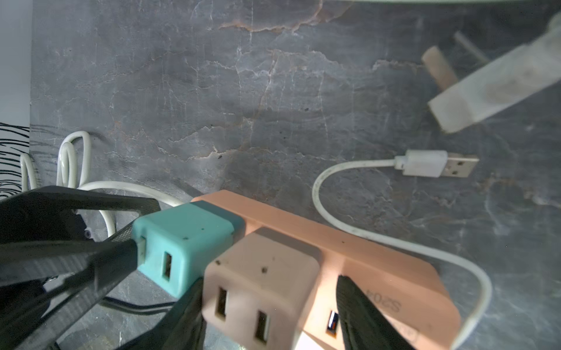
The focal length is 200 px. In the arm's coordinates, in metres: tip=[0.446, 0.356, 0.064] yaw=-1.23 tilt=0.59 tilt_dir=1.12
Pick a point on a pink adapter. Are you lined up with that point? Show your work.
Pink adapter: pixel (263, 273)
Where the gripper would land: (276, 286)
Offset right in the picture ≈ 0.002 m
Offset up in the picture ≈ 0.015 m
Picture right, in the arm's axes = (cos(yaw), sin(yaw)) = (cos(-1.23), sin(-1.23)) = (0.334, -0.942)
Picture up, in the arm's axes = (-sin(yaw), cos(yaw)) = (0.942, 0.334)
Move = offset right × picture right + offset up × picture up = 0.002 × (0.334, -0.942) + 0.015 × (0.942, 0.334) = (0.015, 0.003) m
Target = tip + move = (0.446, 0.356) + (0.015, 0.003) = (0.461, 0.359) m
Length of the move = √(0.015² + 0.003²) = 0.015 m
Lined up (within 0.02 m)? 0.015 < 0.02, so yes
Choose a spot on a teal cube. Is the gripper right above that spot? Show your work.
Teal cube: pixel (185, 242)
Where the gripper would land: (276, 286)
Offset right in the picture ≈ -0.036 m
Offset up in the picture ≈ 0.021 m
Picture right, in the arm's axes = (cos(yaw), sin(yaw)) = (cos(-1.23), sin(-1.23)) = (0.334, -0.942)
Picture up, in the arm's axes = (-sin(yaw), cos(yaw)) = (0.942, 0.334)
Move = offset right × picture right + offset up × picture up = -0.036 × (0.334, -0.942) + 0.021 × (0.942, 0.334) = (0.008, 0.041) m
Target = tip + move = (0.446, 0.356) + (0.008, 0.041) = (0.454, 0.397) m
Length of the move = √(0.008² + 0.041²) = 0.042 m
Lined up (within 0.02 m)? 0.042 ≥ 0.02, so no
